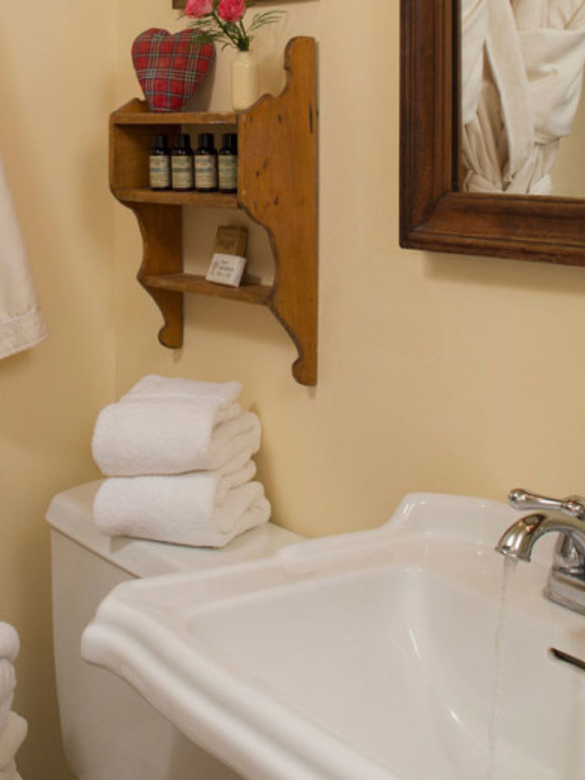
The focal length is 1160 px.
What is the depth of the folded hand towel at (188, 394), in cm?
172.0
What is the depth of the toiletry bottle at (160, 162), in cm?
175.2
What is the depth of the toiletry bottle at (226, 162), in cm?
166.8
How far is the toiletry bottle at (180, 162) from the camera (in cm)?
173.2
